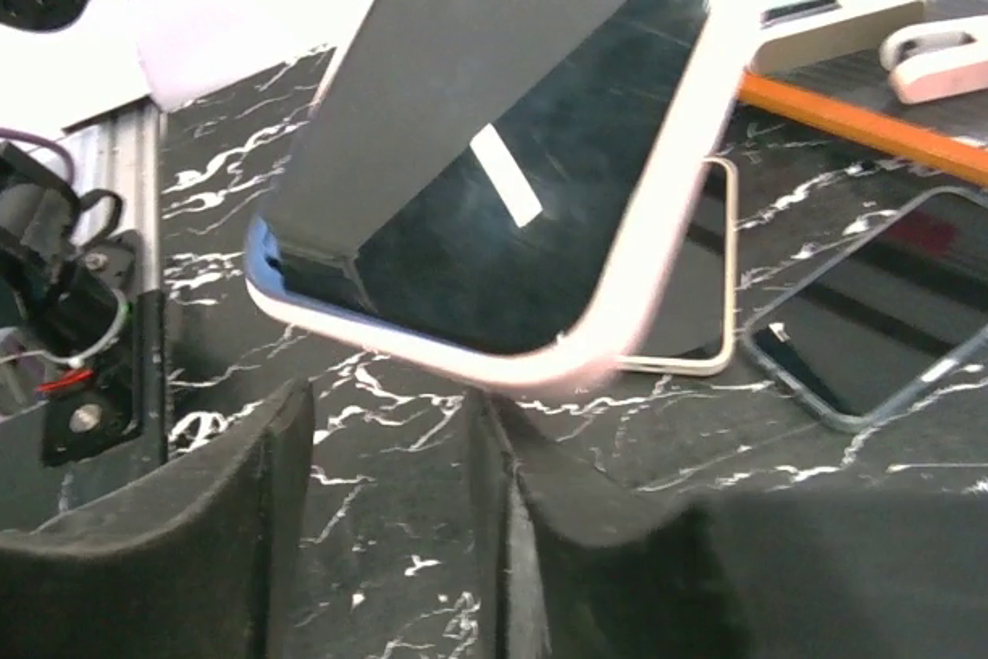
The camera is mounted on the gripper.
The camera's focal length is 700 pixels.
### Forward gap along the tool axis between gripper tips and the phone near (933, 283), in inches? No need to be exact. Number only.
6

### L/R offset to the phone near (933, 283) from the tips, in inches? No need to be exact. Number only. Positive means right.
+10

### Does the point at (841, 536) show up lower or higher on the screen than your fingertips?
lower

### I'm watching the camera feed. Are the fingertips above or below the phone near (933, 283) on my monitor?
below

